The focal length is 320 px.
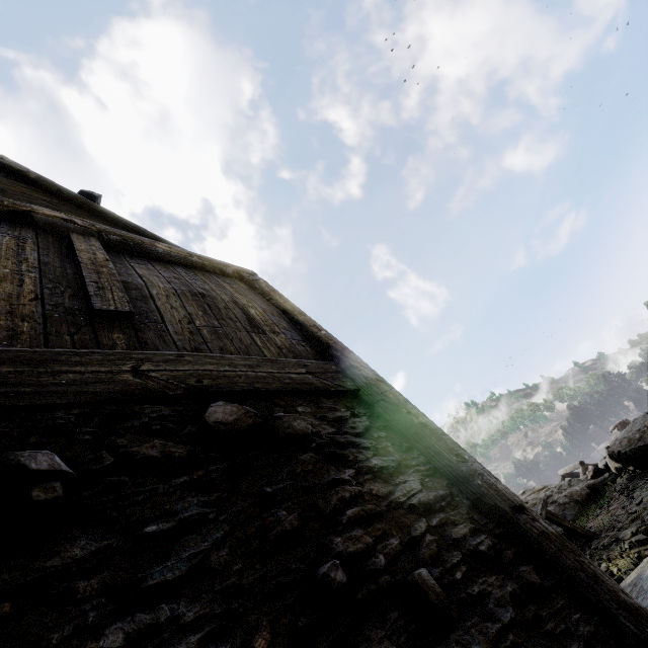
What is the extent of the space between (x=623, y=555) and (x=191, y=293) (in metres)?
6.57

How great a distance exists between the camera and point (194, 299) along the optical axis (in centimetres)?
309

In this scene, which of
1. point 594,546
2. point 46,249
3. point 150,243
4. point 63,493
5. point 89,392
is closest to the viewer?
point 63,493

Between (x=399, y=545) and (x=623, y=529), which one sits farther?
(x=623, y=529)

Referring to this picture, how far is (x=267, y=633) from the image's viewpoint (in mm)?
1109

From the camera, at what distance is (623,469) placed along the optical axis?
10.1 meters

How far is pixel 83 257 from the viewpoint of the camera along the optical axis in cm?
272

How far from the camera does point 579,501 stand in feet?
30.3

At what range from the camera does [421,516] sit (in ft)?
6.26

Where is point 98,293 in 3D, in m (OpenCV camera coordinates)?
(-1.61, -0.22, 2.32)

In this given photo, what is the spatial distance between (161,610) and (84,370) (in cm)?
122

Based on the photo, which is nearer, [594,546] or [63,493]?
[63,493]

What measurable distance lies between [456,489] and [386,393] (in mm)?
944

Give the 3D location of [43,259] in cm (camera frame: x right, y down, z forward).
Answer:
(-222, -51, 255)

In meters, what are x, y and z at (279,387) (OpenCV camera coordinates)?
(-0.33, 0.47, 2.41)

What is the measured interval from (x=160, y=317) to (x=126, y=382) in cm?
91

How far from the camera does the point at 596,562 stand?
480 cm

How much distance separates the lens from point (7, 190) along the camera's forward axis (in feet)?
12.1

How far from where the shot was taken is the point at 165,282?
314 centimetres

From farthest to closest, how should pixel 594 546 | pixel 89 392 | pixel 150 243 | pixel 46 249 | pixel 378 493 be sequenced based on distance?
pixel 594 546 → pixel 150 243 → pixel 46 249 → pixel 378 493 → pixel 89 392

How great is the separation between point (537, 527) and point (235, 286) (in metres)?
3.68

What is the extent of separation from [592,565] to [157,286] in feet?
12.6

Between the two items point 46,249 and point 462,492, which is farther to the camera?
point 46,249
